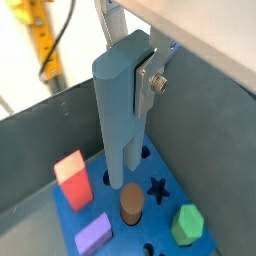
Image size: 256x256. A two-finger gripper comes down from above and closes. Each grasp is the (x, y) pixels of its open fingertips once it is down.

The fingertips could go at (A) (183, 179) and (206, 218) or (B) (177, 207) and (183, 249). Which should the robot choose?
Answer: B

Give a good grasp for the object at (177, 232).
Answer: [[172, 205], [197, 250]]

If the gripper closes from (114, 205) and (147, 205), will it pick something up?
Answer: Yes

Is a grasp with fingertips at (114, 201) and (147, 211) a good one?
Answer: Yes

